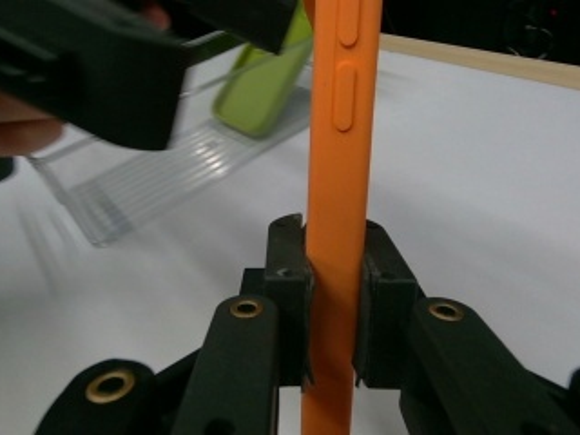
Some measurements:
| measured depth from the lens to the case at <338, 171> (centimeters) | 7.5 |
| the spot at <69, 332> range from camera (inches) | 8.5 |
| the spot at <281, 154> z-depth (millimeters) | 321 |
